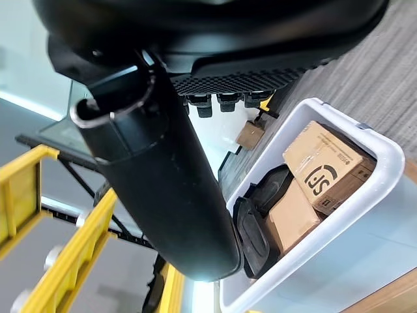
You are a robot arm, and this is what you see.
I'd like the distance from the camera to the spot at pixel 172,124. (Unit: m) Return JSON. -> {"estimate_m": 0.060}
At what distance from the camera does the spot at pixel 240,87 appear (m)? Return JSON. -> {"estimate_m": 0.084}
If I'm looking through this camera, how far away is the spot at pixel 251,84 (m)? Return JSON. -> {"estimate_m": 0.079}
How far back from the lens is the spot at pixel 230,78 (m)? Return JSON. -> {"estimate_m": 0.074}
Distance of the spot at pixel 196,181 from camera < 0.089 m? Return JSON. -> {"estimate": true}
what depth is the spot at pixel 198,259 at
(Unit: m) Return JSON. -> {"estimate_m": 0.076}
